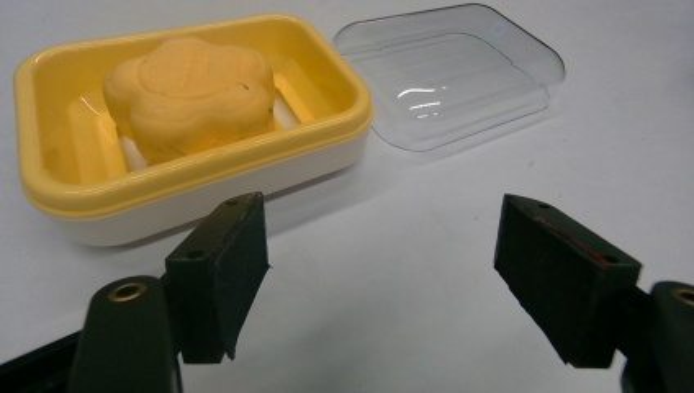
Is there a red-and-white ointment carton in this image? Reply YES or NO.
NO

